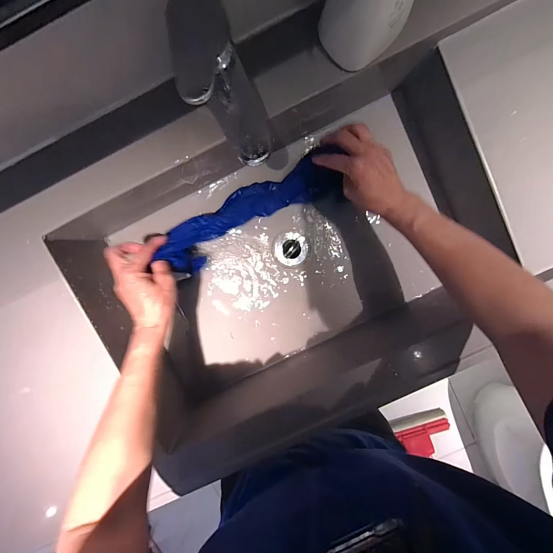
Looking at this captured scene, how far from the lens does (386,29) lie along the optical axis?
1.014 feet

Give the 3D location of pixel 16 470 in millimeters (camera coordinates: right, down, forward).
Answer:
(-780, 580, 853)

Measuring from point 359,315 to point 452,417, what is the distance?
113.1cm

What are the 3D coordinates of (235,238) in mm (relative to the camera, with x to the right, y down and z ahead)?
(-77, -72, 534)

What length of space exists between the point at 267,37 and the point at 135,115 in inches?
7.84

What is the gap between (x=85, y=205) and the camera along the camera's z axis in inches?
15.52

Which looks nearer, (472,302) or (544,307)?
(544,307)

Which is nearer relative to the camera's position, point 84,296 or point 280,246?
point 84,296

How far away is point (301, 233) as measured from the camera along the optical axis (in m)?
0.53

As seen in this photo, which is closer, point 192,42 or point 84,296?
point 192,42

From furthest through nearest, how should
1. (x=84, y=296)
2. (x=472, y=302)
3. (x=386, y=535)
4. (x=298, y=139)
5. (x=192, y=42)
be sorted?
(x=298, y=139)
(x=84, y=296)
(x=472, y=302)
(x=192, y=42)
(x=386, y=535)

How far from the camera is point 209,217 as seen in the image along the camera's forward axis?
0.47m

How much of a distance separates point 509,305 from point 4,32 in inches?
16.40

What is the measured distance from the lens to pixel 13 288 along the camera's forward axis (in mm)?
787

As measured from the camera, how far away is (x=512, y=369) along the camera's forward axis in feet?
0.93

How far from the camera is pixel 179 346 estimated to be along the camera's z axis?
1.832 feet

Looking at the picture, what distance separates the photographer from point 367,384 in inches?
16.65

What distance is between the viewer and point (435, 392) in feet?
4.34

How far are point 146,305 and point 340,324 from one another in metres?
0.35

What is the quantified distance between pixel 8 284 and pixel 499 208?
112.5 centimetres

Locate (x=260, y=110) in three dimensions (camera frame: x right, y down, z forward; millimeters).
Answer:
(-21, -219, 375)

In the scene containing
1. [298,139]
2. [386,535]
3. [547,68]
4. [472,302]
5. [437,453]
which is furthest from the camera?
[437,453]

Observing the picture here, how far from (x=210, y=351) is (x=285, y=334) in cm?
15.1
